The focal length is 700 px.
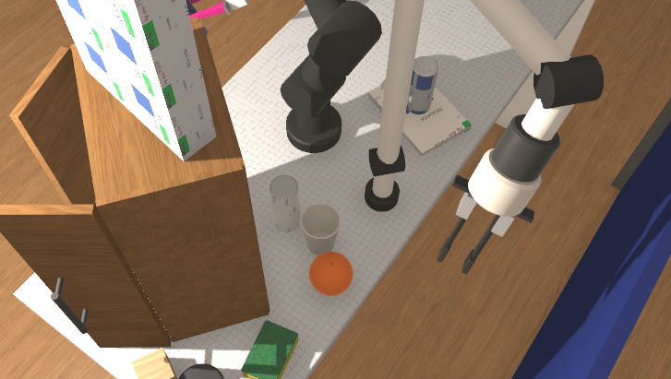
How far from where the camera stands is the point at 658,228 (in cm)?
95.2

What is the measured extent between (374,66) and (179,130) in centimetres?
85.3

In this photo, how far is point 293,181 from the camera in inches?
50.00

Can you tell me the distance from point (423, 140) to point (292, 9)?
139.7cm

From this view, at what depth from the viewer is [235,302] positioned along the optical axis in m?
1.184

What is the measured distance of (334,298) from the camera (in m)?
1.298

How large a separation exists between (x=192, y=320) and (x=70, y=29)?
551mm

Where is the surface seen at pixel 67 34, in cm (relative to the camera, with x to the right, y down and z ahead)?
(-100.8, -58.4, 259.6)

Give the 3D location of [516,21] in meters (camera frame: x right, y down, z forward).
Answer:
(0.201, -0.187, 0.779)

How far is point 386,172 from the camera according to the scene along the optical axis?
1.277 metres

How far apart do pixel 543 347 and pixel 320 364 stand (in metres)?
0.658

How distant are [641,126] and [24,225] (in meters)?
2.147

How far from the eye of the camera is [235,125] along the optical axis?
1.495m

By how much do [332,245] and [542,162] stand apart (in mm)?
577

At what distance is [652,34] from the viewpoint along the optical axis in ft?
8.661

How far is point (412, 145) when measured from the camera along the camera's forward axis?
1.473 meters

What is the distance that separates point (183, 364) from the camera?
48.40 inches

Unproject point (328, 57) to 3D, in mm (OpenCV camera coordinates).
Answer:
(-12, -223, 1174)
